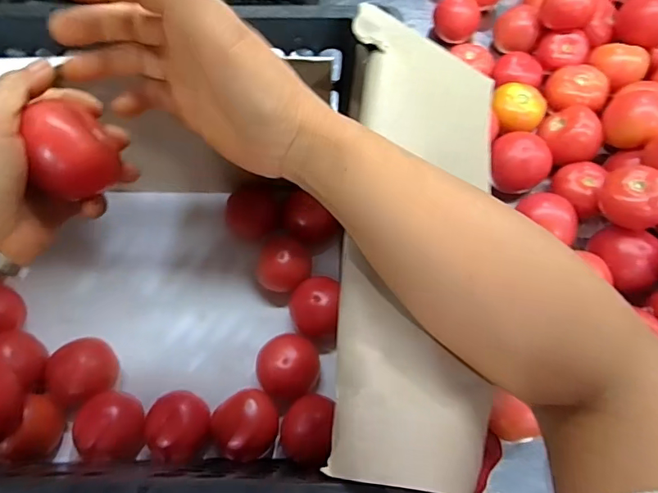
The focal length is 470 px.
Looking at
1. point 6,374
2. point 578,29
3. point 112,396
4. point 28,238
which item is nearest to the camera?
point 28,238

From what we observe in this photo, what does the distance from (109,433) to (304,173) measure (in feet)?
1.119

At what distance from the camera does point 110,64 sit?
0.820 ft

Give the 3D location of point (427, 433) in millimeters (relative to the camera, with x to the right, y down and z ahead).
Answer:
(47, 90, 231)

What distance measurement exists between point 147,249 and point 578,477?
484mm

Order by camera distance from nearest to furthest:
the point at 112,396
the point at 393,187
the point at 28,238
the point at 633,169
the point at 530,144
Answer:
the point at 393,187
the point at 28,238
the point at 112,396
the point at 633,169
the point at 530,144

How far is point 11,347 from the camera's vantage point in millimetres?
462

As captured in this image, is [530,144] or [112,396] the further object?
[530,144]

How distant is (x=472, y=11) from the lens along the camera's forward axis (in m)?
0.674

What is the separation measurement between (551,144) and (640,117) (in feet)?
0.312

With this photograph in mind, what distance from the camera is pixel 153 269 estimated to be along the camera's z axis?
55.2 cm

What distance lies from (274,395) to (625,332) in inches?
12.61

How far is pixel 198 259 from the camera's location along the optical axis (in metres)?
0.550

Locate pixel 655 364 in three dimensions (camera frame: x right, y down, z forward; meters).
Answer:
(0.151, 0.054, 0.223)

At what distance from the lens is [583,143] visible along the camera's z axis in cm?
56.5

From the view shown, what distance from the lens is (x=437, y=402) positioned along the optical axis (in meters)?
0.240

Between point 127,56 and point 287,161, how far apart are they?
109mm

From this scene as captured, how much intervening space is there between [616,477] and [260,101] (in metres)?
0.233

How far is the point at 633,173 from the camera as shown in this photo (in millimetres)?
507

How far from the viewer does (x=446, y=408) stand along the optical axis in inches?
9.50

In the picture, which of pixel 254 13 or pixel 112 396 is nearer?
pixel 254 13

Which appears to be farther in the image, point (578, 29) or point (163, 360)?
point (578, 29)

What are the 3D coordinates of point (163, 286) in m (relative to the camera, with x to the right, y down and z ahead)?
(-0.192, 0.046, 0.540)
